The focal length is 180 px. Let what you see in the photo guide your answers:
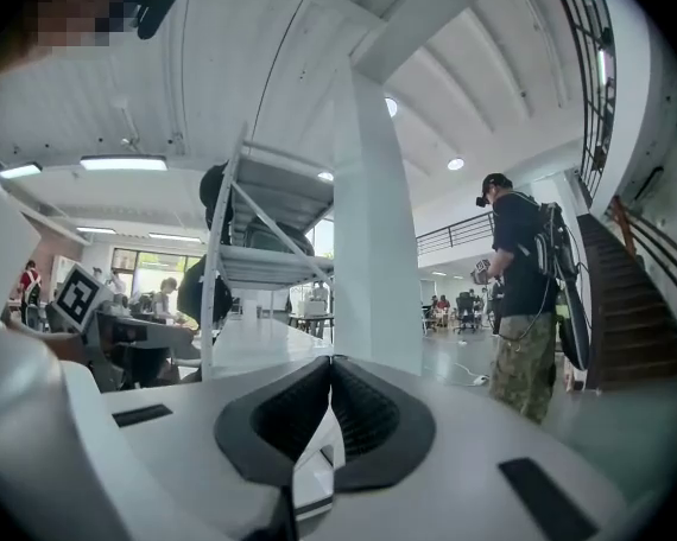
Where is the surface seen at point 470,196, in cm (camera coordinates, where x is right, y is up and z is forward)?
(418.6, 229.8, 464.0)

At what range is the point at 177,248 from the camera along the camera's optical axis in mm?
3979

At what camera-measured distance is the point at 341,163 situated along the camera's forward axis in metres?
0.704

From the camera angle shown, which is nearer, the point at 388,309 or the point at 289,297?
the point at 388,309

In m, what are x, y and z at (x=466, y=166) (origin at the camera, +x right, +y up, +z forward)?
(3.963, 3.164, 4.351)

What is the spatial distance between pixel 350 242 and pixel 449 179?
20.877 ft

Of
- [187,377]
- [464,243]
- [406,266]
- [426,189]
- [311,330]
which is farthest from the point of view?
[426,189]

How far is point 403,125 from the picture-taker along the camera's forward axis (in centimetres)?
324.2

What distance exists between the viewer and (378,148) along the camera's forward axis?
0.641m

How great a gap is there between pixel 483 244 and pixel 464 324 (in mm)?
2472

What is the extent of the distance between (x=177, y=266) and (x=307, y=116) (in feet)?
16.652

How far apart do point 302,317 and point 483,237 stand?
5.350 m

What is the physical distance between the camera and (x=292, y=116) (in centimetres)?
126.1

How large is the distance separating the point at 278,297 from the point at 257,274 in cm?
411.2

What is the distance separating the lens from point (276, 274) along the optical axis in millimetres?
1114

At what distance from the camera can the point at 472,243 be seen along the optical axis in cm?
465.1

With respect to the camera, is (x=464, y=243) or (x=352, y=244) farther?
(x=464, y=243)

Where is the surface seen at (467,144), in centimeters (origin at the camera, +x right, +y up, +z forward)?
(353.7, 340.0, 361.0)

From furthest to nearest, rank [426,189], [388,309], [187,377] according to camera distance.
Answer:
1. [426,189]
2. [187,377]
3. [388,309]

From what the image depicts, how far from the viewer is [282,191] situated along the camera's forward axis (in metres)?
0.911

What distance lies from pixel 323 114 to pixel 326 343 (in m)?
1.804

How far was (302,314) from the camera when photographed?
3.058 metres

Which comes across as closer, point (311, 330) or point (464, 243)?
point (311, 330)
